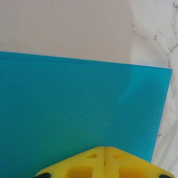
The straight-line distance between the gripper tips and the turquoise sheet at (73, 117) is 34 mm.
